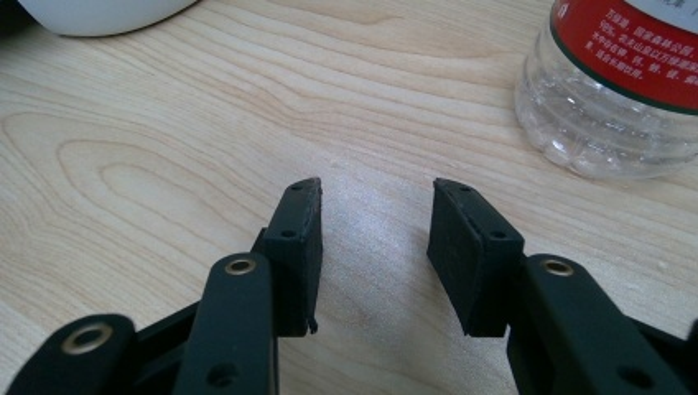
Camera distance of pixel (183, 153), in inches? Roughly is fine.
around 5 inches
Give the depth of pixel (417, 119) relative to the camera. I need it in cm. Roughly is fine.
around 14 centimetres
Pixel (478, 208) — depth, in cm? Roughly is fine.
around 8 centimetres
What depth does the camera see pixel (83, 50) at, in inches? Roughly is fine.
around 6 inches
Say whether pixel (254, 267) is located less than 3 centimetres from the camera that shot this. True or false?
false
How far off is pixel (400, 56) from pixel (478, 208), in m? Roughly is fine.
around 0.10 metres
